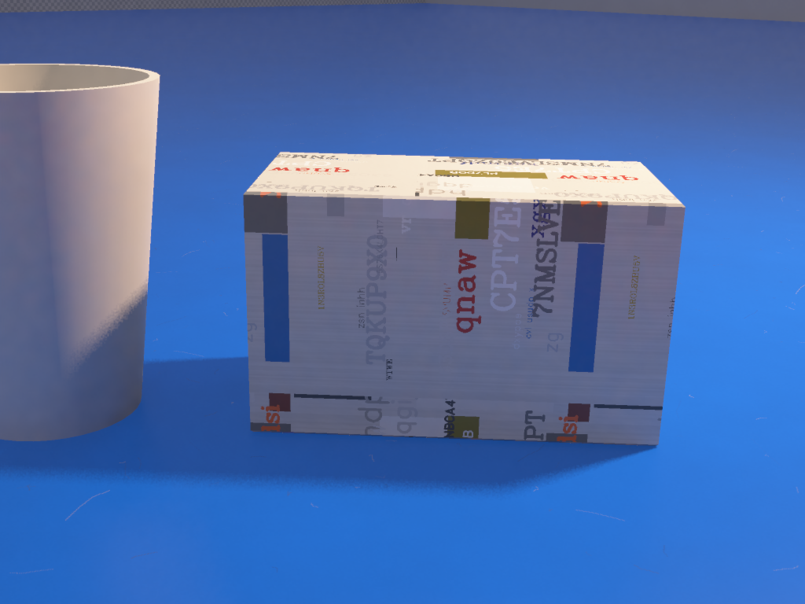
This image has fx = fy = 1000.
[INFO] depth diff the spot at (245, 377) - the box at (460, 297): 0.058 m.
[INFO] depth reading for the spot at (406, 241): 0.289 m.
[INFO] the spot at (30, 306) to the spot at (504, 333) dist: 0.137 m.
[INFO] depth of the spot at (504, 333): 0.297 m.
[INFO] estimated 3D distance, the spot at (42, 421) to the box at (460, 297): 0.131 m.
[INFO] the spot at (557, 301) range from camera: 0.293 m.
